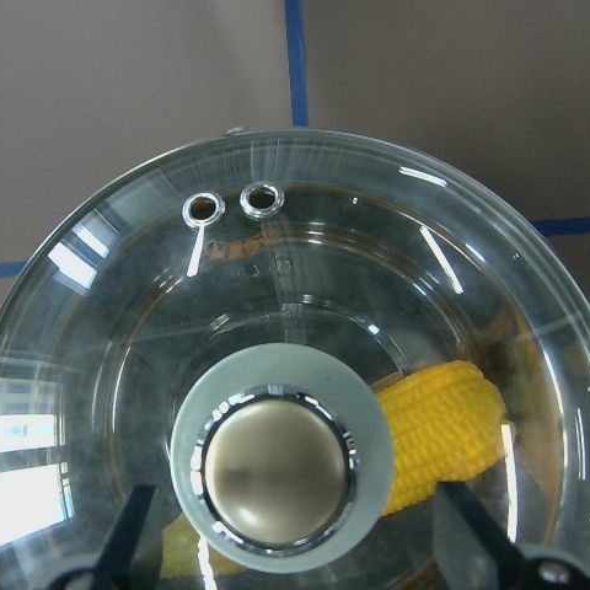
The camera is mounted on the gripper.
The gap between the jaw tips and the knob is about 1.8 cm.
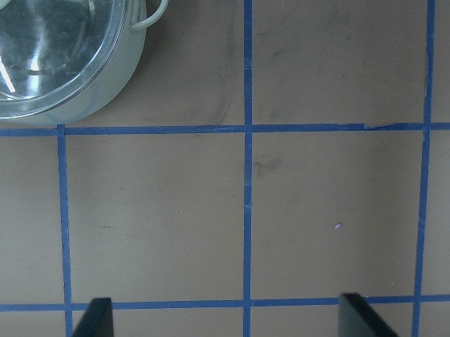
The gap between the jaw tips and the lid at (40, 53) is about 35.2 cm.
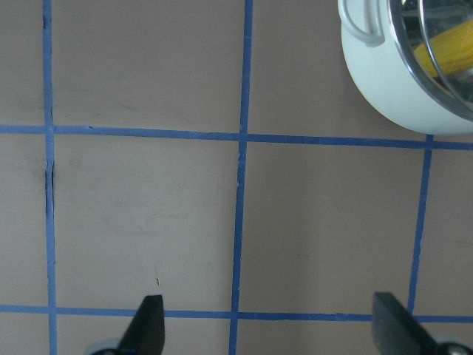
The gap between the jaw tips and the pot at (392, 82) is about 26.7 cm.
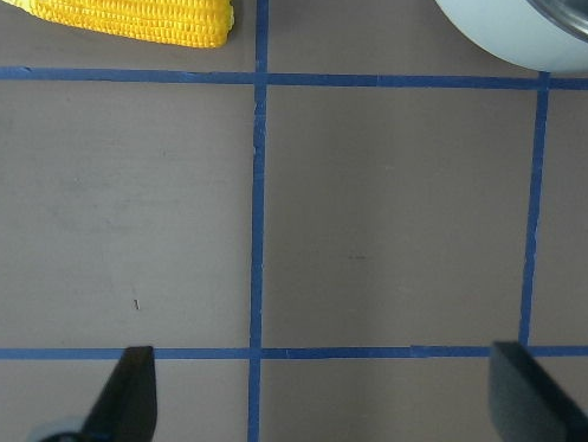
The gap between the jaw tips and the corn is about 31.8 cm.
